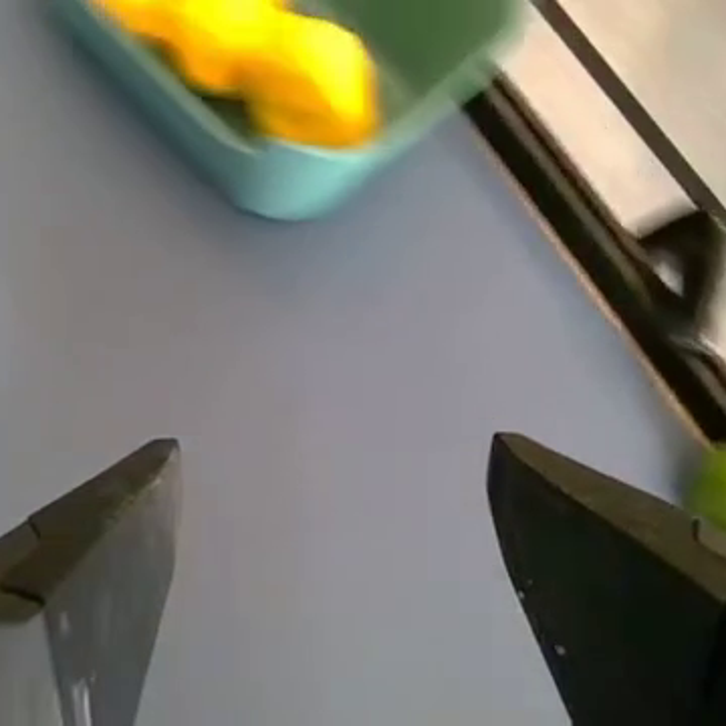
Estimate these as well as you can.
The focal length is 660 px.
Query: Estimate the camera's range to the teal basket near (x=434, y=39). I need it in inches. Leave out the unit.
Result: 13
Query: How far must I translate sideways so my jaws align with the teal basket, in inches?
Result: right: 3
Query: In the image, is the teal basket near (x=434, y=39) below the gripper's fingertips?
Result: no
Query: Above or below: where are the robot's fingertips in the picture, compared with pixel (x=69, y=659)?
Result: above
